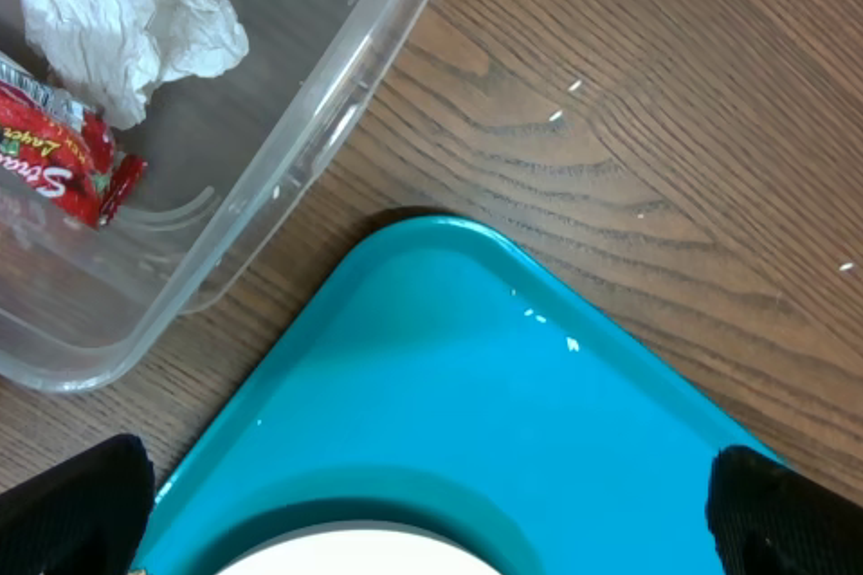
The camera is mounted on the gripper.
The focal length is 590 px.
<question>Please report the left/right offset of the red wrapper from the gripper. I need it in cm. Leave out the unit. Count left as positive.</question>
<answer>13.5</answer>
<question>Quick check: fingertips to the red wrapper, along the approach axis, how far in cm? Leave out the unit.</question>
<answer>12.1</answer>
